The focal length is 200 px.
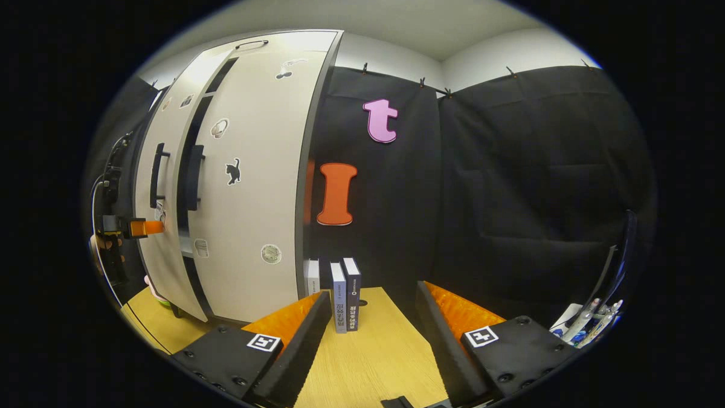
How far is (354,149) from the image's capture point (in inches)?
36.12

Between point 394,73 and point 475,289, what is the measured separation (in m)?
1.685

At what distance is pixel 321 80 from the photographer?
0.369m

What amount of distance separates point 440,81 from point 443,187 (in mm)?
1367

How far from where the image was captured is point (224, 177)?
13.34 inches

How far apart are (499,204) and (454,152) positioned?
42.2 cm

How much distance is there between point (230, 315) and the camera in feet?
1.166

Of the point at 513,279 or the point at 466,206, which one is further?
the point at 466,206

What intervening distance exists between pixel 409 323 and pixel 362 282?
390mm

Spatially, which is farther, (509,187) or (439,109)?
(439,109)

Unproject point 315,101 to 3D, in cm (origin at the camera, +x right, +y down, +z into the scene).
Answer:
(-10.9, -26.4, 37.1)

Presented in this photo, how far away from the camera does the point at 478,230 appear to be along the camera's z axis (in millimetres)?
823

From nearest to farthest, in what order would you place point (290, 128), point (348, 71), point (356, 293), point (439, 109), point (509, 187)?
point (290, 128)
point (356, 293)
point (509, 187)
point (348, 71)
point (439, 109)

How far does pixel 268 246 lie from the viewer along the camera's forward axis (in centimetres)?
36.8

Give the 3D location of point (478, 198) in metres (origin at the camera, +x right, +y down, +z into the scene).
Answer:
(0.576, -0.034, 0.835)

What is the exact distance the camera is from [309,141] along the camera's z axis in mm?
376

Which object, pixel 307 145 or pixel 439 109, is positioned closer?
pixel 307 145

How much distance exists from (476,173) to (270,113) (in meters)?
0.932

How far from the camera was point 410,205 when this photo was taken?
99.7cm

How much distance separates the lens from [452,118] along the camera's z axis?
98.0 cm

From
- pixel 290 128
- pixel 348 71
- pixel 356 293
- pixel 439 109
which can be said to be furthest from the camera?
pixel 439 109

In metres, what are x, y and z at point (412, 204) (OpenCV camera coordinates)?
(0.264, 0.003, 0.998)

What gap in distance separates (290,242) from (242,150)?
248 millimetres
